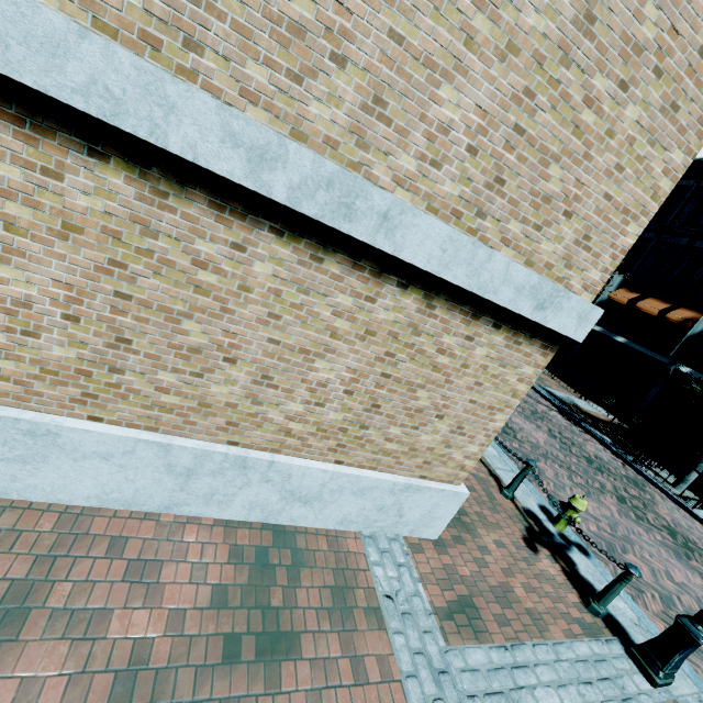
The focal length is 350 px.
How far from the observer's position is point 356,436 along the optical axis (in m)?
3.76

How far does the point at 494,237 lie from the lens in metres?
3.10

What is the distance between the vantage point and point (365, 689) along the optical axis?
2900mm

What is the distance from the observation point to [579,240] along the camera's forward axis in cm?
331

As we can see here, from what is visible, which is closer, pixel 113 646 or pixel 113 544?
pixel 113 646

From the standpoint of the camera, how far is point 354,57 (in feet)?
7.49

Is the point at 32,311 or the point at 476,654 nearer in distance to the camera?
the point at 32,311

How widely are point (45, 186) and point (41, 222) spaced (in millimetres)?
234

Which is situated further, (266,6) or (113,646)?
(113,646)

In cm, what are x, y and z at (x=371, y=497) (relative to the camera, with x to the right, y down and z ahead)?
(24, 170, 410)

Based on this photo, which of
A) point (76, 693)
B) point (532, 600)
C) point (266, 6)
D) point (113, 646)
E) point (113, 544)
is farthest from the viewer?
point (532, 600)

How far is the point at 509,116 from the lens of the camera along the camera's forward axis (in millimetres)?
2672

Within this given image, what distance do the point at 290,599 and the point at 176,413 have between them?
202cm

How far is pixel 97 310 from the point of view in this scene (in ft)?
8.53

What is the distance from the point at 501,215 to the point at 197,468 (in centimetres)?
358

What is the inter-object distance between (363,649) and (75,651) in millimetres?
2221

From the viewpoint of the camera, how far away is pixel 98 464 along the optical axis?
3.06 meters

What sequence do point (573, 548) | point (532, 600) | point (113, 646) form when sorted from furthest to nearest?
point (573, 548), point (532, 600), point (113, 646)

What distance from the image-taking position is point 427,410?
151 inches

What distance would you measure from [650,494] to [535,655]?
32.0ft

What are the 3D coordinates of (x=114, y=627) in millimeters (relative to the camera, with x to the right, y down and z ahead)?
(-1727, 2015, 2564)

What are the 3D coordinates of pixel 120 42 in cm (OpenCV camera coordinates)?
(-131, -176, 200)

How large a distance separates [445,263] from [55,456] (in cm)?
365
